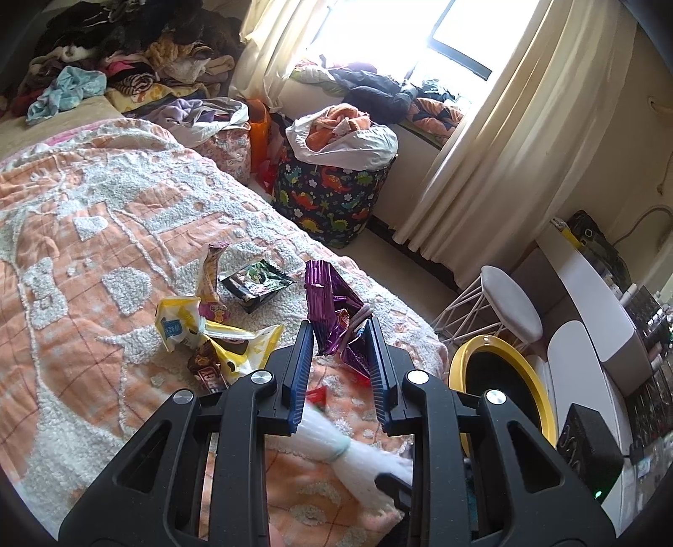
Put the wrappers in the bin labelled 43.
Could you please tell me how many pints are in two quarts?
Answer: Four pints
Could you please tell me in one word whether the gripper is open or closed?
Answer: Open
Compute the norm of the vector from the dinosaur-print hamper near (x=332, y=197) to the brown chocolate wrapper near (x=206, y=370). [centimeters]
Answer: 101.0
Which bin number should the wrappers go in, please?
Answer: Bin 43
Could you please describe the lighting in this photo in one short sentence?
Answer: Bright daylight comes in through the window, which looks overexposed.
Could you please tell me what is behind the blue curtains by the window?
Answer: The curtains are cream, not blue.
